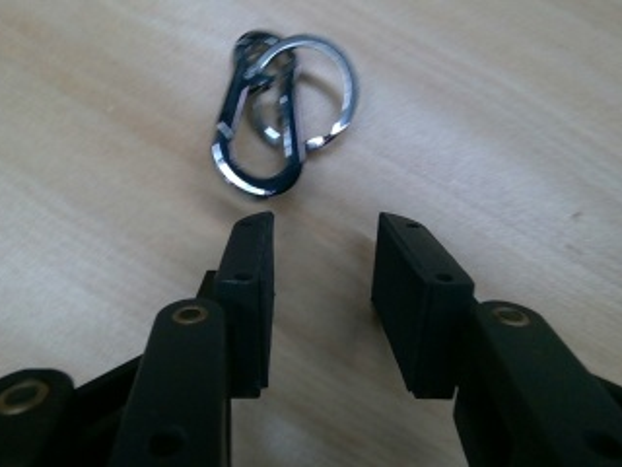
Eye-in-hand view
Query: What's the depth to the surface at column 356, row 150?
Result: The surface at column 356, row 150 sits about 12 cm away.
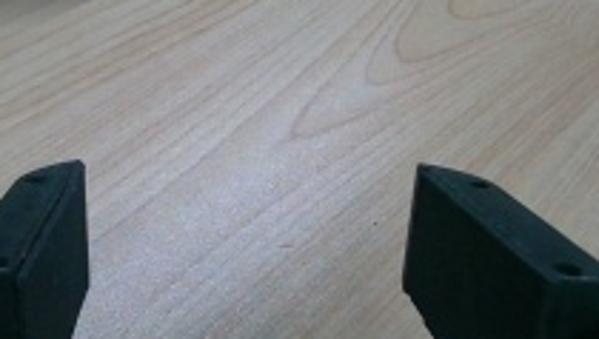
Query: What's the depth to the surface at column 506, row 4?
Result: The surface at column 506, row 4 sits about 21 cm away.
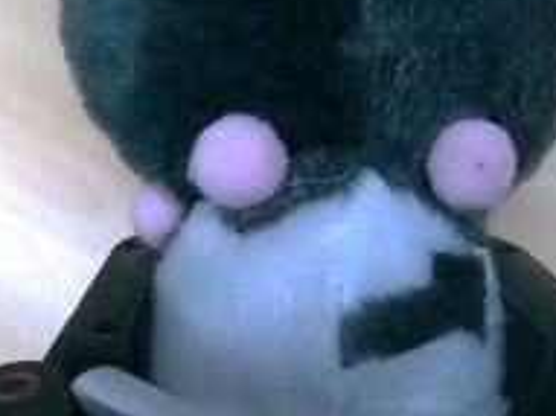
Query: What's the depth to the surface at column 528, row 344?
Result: The surface at column 528, row 344 sits about 8 cm away.
